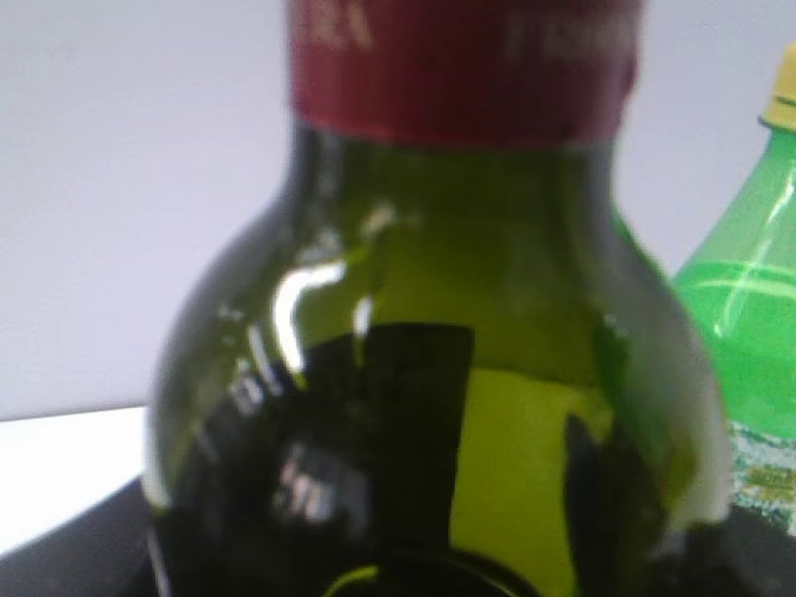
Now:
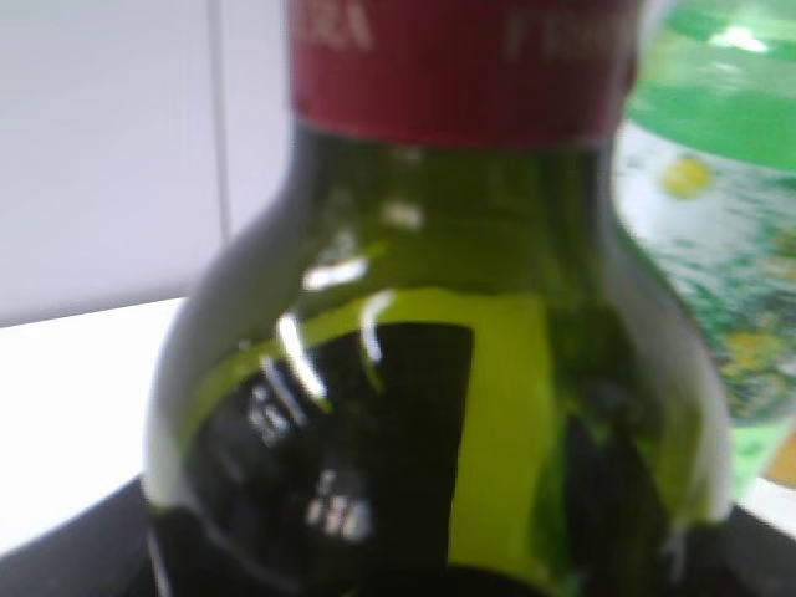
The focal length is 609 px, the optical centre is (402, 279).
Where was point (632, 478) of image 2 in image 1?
on the gripper
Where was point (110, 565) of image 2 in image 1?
on the gripper
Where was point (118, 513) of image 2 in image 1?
on the gripper
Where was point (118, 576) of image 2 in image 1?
on the gripper
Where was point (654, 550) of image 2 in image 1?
on the gripper
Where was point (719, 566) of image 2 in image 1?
on the gripper
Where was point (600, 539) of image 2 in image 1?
on the gripper
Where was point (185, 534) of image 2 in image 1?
on the gripper
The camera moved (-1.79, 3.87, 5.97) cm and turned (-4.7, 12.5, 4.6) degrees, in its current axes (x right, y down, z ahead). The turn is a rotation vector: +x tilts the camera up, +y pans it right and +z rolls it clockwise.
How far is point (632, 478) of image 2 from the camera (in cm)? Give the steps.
Match in image 1: it moves with the camera, so can't triangulate
Estimated depth: about 9.0 cm
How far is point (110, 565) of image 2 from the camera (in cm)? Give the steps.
Match in image 1: it moves with the camera, so can't triangulate
Estimated depth: about 6.7 cm
